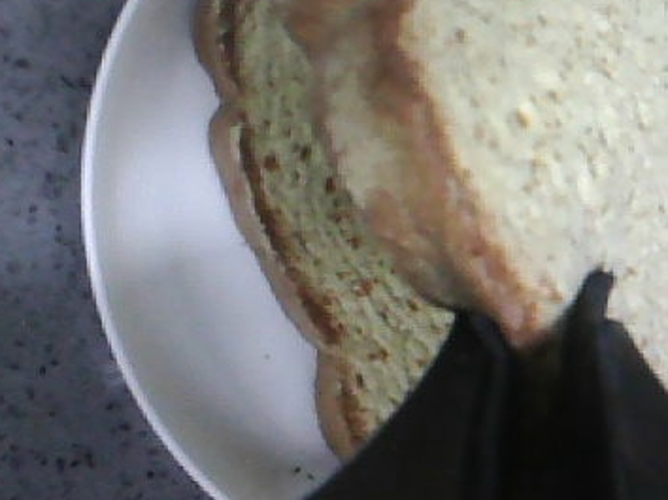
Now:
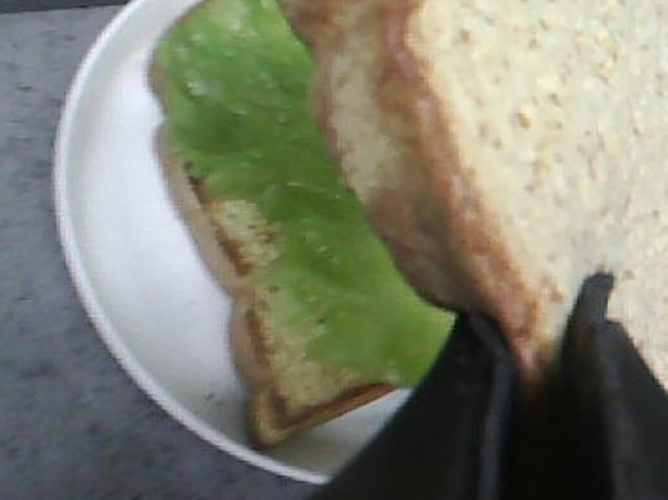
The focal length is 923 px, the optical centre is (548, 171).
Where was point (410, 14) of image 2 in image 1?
moved
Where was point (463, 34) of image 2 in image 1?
moved
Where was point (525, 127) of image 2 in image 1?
moved
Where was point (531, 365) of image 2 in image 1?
moved
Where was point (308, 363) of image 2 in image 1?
hidden
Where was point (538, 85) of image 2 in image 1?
moved
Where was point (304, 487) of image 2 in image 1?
out of view
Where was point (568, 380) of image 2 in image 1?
on the gripper
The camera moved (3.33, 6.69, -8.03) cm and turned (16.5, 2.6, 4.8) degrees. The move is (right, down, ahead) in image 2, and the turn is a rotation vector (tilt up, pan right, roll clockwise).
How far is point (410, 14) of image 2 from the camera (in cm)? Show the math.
Match in image 1: it moved, so can't triangulate
Estimated depth ~ 10.4 cm
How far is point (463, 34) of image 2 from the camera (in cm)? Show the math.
Match in image 1: it moved, so can't triangulate
Estimated depth ~ 11.0 cm
